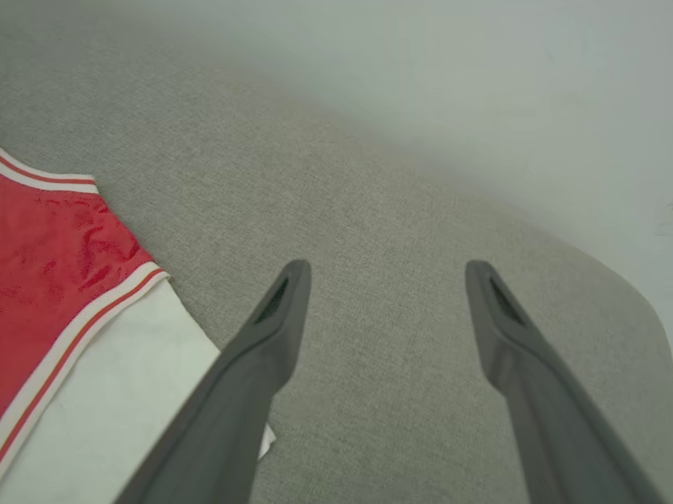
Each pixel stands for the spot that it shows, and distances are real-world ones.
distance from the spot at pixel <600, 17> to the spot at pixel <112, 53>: 18.9 inches
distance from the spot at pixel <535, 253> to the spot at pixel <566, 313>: 2.6 inches
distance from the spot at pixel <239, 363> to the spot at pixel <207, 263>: 8.3 inches
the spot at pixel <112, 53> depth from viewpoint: 15.1 inches
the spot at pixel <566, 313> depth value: 13.1 inches
